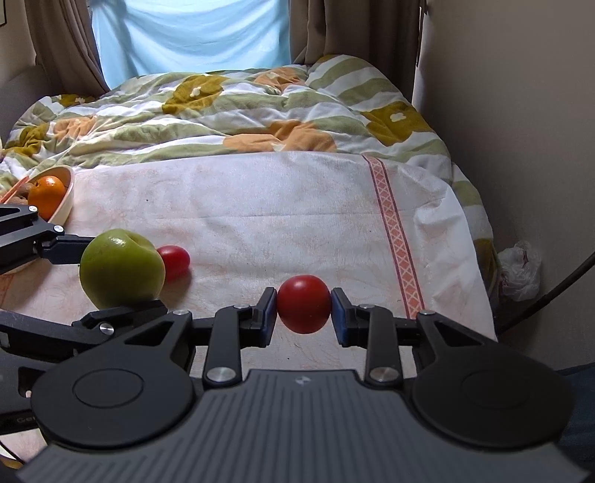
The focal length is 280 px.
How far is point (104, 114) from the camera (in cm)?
85.7
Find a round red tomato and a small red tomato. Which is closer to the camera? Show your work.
Round red tomato: pixel (304, 309), depth ≈ 11.6 cm
Small red tomato: pixel (174, 261), depth ≈ 21.6 cm
Comparison: 11.6 < 21.6
Closer: round red tomato
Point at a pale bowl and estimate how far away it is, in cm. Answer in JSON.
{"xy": [67, 204], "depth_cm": 25.9}
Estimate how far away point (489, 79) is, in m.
0.573
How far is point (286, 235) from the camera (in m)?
0.257
